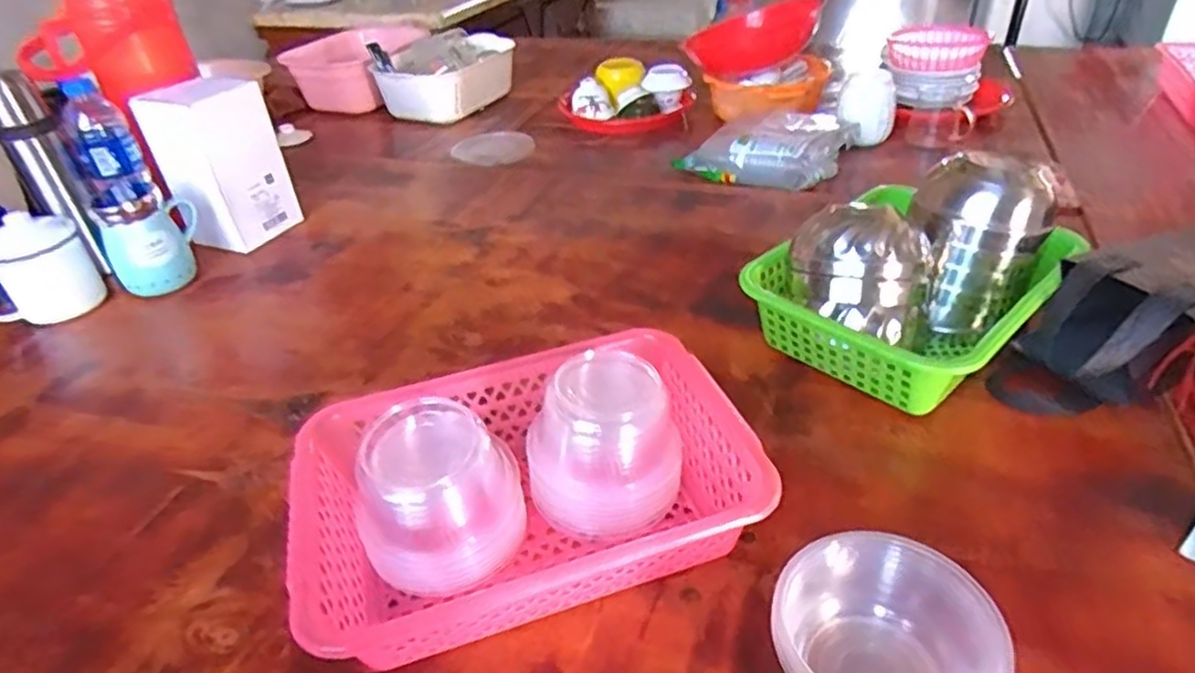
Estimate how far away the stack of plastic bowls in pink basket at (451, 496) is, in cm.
49.1
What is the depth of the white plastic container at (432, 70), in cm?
141.7
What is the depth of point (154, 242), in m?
0.828
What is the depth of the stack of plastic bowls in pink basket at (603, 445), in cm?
51.6
